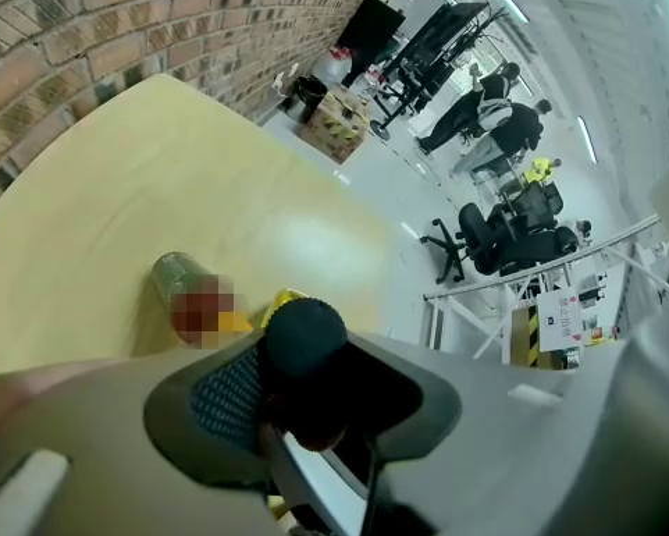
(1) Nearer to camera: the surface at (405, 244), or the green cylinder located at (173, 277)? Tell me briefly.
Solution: The green cylinder located at (173, 277).
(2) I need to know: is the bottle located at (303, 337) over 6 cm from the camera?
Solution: Yes
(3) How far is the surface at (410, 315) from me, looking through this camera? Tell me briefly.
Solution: 154.8 cm from the camera.
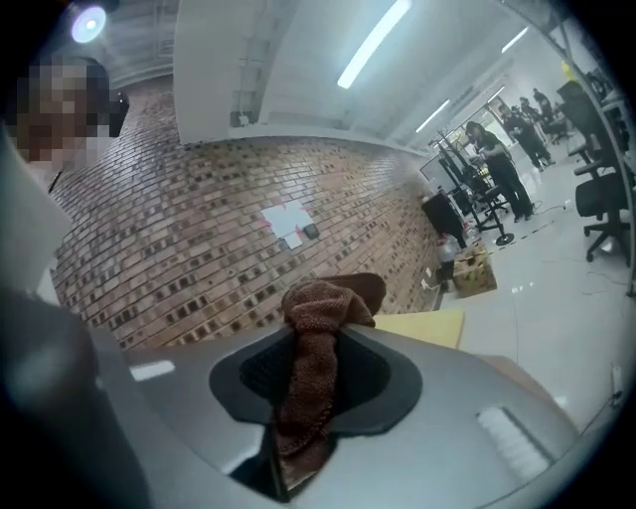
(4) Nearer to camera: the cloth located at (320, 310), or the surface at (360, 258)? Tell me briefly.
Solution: The cloth located at (320, 310).
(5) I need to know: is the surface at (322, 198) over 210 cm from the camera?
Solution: No
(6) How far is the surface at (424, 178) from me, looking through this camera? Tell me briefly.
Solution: 300.5 cm from the camera.
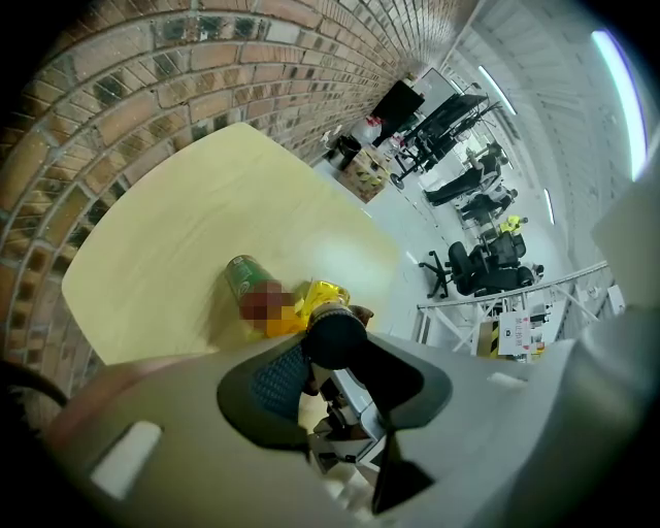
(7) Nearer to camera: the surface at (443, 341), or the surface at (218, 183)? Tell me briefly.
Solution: The surface at (218, 183).
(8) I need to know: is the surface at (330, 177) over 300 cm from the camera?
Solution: No
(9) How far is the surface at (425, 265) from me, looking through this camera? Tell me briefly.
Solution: 170.4 cm from the camera.
